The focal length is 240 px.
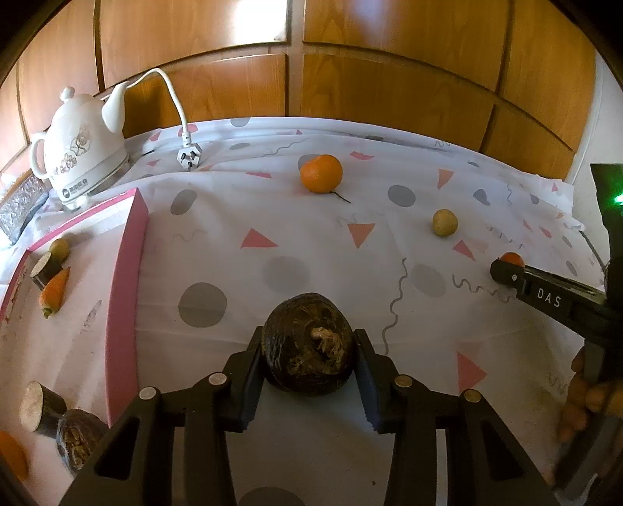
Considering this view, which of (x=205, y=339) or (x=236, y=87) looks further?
(x=236, y=87)

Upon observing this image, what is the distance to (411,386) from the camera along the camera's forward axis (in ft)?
0.23

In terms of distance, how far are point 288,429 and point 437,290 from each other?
0.13m

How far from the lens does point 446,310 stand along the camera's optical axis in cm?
14.1

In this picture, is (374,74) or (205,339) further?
(374,74)

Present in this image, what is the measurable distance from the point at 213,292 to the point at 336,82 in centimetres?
35.8

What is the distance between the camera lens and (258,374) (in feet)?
0.30

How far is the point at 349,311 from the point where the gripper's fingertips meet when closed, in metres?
0.03

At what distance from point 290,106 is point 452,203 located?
285 millimetres

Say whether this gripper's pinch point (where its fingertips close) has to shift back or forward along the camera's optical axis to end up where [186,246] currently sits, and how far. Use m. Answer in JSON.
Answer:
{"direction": "forward", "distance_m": 0.029}

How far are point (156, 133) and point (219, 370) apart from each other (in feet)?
1.32

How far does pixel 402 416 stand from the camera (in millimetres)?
62

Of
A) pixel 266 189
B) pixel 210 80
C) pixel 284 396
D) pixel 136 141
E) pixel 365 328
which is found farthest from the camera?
pixel 136 141

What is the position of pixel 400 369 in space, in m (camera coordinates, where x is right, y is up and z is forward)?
(0.048, -0.053, 0.113)

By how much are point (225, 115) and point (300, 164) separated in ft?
0.71

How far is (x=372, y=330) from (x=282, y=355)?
61mm

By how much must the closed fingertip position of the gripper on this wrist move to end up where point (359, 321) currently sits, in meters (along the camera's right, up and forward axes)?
(0.028, 0.006, 0.002)

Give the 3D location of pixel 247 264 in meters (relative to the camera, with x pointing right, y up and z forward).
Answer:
(-0.041, 0.004, 0.153)

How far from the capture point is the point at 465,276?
0.541 ft

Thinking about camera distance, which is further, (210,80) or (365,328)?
(210,80)

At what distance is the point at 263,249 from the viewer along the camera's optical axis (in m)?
0.16

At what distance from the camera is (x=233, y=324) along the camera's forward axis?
123 mm

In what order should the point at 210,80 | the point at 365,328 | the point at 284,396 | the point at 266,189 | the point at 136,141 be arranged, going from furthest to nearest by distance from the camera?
the point at 136,141 > the point at 210,80 > the point at 266,189 > the point at 365,328 > the point at 284,396

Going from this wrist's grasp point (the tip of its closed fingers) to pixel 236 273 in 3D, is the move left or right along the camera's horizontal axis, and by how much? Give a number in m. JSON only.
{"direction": "left", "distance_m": 0.046}

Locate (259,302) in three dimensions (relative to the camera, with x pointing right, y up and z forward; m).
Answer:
(-0.029, -0.018, 0.135)

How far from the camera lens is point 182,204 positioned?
192 millimetres

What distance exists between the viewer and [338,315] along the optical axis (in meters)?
0.10
